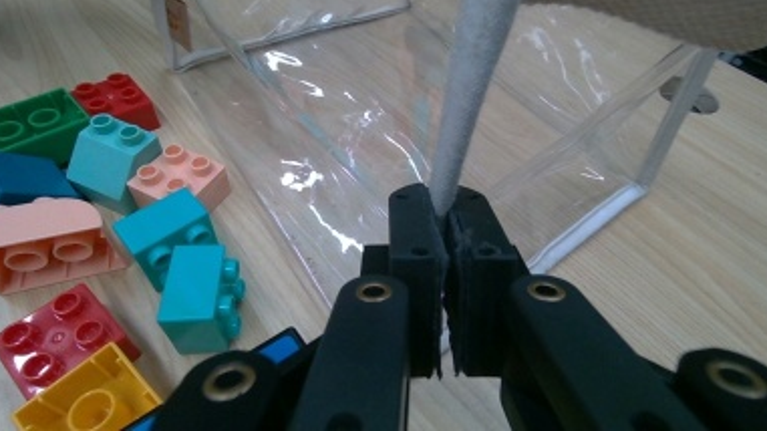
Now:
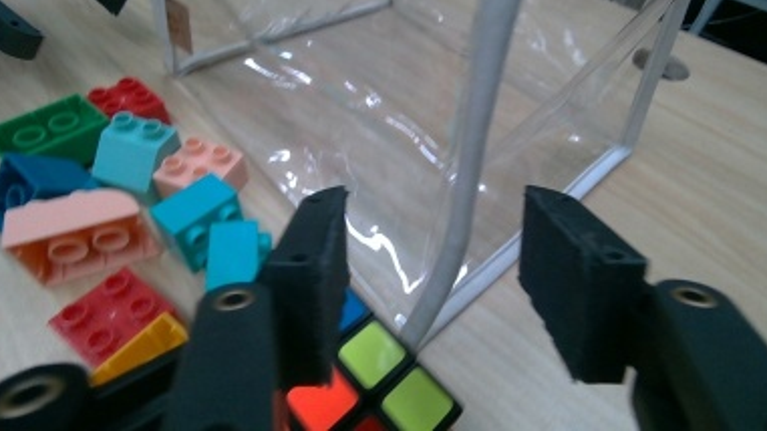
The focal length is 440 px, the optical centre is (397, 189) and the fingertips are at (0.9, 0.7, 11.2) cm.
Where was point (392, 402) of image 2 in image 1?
out of view
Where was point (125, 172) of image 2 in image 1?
[99, 177]
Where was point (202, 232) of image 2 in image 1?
[165, 253]
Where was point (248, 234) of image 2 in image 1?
[213, 259]
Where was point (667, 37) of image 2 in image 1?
[701, 67]
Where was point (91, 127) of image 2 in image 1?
[71, 126]
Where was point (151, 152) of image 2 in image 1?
[128, 158]
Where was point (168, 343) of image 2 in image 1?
[114, 373]
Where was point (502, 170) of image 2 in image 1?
[505, 205]
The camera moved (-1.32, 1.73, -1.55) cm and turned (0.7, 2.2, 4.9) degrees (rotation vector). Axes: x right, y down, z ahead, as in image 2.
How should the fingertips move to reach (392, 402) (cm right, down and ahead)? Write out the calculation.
Same point in image 1: out of view, so can't triangulate
Depth by eye ≈ 15.4 cm
Right of the camera = (x − centre x) × depth ÷ focal length = (392 − 397) × 15.4 ÷ 440 = -0.2 cm
Down from the camera = (y − centre y) × depth ÷ focal length = (402 − 189) × 15.4 ÷ 440 = 7.5 cm
From the fingertips = (right, down, depth) − fingertips = (-0.2, 7.5, 15.4) − (0.9, 0.7, 11.2) = (-1.1, 6.8, 4.2) cm
Between the fingers? no
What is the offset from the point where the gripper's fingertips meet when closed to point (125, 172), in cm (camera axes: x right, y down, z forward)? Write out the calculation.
Same point in image 1: (99, 177)
Lens distortion: small
Without the rotation = (99, 177) rotated by (-0.7, -2.2, -4.9) degrees = (74, 209)
Parallax in x = 74 − 125 = -51 px
Pixels from centre = 74 − 397 = -323 px
Depth = (focal length × move right − pixels from centre × move ahead) ÷ parallax = (440 × (-1.32) − (-323) × (-1.55)) ÷ (-51) = (-580.8 − 500.65) ÷ (-51) = -1081.45 ÷ (-51) = 21.2 cm
Right of the camera = (x − centre x) × depth ÷ focal length = (125 − 397) × 21.2 ÷ 440 = -13.1 cm
Down from the camera = (y − centre y) × depth ÷ focal length = (172 − 189) × 21.2 ÷ 440 = -0.8 cm
From the fingertips = (right, down, depth) − fingertips = (-13.1, -0.8, 21.2) − (0.9, 0.7, 11.2) = (-14.0, -1.5, 10.0) cm
Between the fingers? no
